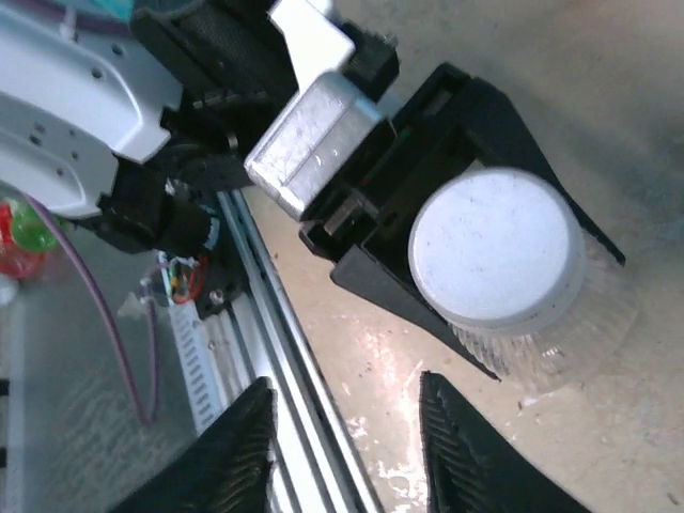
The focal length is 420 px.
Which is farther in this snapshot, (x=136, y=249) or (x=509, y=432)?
(x=136, y=249)

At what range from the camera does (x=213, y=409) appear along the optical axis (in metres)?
0.406

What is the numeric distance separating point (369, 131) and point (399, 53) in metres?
0.338

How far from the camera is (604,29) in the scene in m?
0.305

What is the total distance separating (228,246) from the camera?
0.453 meters

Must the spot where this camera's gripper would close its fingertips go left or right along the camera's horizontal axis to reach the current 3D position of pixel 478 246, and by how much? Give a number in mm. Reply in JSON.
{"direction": "right", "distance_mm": 31}

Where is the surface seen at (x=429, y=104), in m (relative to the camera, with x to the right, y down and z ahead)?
(0.037, -0.064, 0.179)

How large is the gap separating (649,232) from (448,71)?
17.5 cm

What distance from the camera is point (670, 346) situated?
0.232 metres

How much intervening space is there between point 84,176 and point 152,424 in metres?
0.272

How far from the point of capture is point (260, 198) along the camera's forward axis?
46.0 centimetres

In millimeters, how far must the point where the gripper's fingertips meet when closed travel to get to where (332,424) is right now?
259

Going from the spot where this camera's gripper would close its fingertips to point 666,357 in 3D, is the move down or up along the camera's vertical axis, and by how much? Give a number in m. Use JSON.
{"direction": "down", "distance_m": 0.025}

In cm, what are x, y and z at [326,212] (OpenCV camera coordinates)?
(-0.7, -1.9, 19.0)

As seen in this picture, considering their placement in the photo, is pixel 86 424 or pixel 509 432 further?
pixel 86 424

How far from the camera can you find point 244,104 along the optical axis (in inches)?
8.83

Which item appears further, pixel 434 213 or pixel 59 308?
pixel 59 308

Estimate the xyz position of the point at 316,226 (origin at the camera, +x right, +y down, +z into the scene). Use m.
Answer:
(-0.012, -0.013, 0.193)

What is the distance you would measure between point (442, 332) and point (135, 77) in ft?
0.671

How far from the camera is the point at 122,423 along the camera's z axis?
47.5 centimetres

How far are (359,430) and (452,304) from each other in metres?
0.252

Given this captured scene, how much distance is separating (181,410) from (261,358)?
0.381 ft

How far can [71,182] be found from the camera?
32.6cm

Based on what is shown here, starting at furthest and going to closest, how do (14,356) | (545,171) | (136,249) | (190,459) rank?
1. (14,356)
2. (136,249)
3. (545,171)
4. (190,459)

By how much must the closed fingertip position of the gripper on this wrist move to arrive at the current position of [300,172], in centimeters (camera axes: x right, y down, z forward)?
(-1.4, -5.6, 2.7)

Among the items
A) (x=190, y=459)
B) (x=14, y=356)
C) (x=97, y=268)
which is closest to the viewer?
(x=190, y=459)

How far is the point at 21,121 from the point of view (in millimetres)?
287
